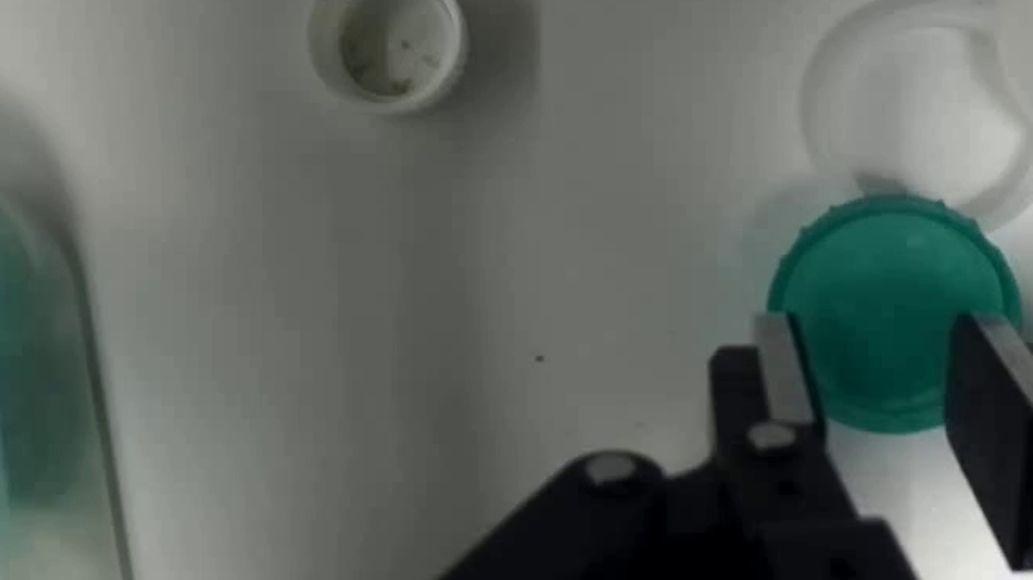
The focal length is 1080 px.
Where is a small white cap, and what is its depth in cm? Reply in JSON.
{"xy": [386, 27], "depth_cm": 19.5}
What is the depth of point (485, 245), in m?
0.194
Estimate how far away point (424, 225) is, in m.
0.195
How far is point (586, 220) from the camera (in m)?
0.193
